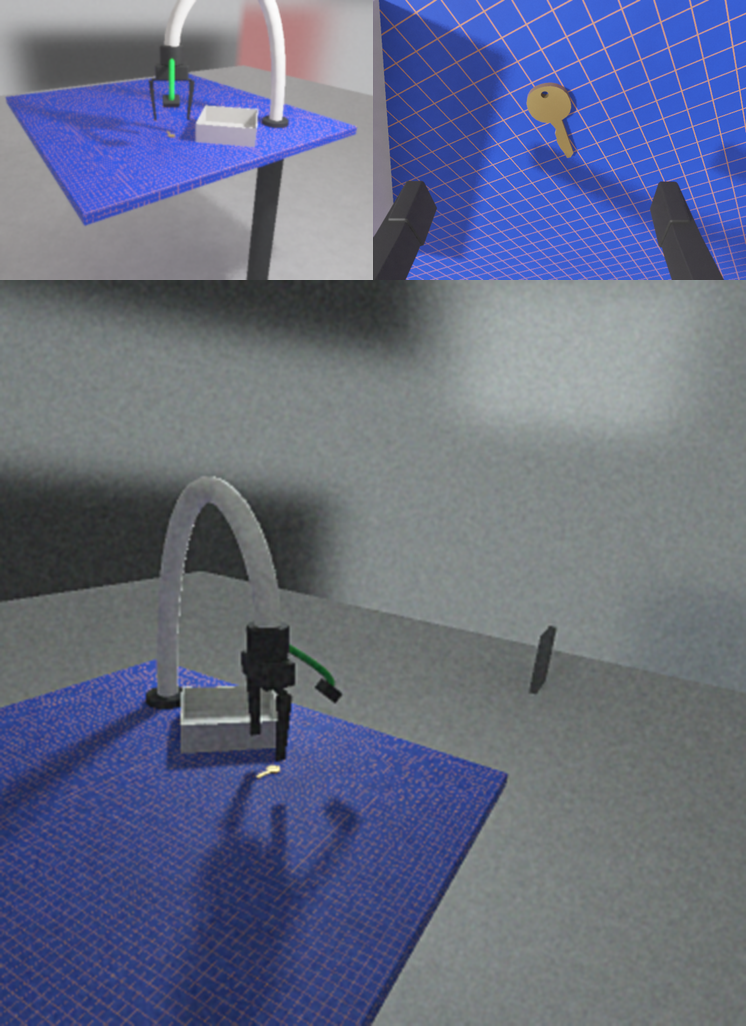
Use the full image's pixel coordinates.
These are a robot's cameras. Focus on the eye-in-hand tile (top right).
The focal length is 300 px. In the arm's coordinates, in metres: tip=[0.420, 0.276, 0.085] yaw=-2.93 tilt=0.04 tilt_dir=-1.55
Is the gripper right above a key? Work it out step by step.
Key: at (552, 110)
Spot straight below the gripper: (546, 121)
Error right in the picture: about 0.004 m
Error up in the picture: about 0.009 m
Picture right, in the arm's axes = (cos(yaw), sin(yaw)) = (cos(-2.93), sin(-2.93)) = (-0.978, -0.210)
Picture up, in the arm's axes = (-sin(yaw), cos(yaw)) = (0.210, -0.978)
Move = error right * picture right + error up * picture up = 0.004 * (-0.978, -0.210) + 0.009 * (0.210, -0.978) = (-0.002, -0.010) m
New position = tip + move = (0.420, 0.276) + (-0.002, -0.010) = (0.418, 0.266) m
Distance to move = sqrt((-0.002)^2 + (-0.010)^2) = 0.010 m
Lined up (within 0.02 m)? 0.010 < 0.02, so yes
